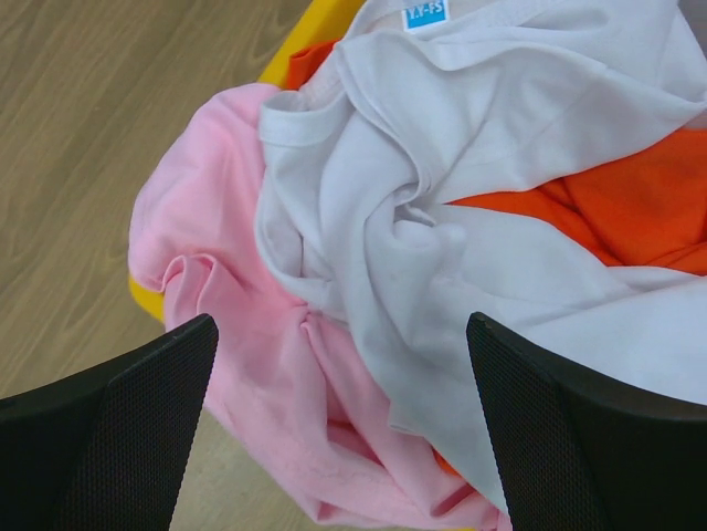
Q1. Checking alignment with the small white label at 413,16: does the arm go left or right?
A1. right

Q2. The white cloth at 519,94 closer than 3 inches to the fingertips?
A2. no

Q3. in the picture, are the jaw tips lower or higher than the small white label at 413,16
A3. lower

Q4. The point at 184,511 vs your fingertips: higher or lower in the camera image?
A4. lower

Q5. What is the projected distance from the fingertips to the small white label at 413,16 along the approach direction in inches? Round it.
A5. roughly 6 inches

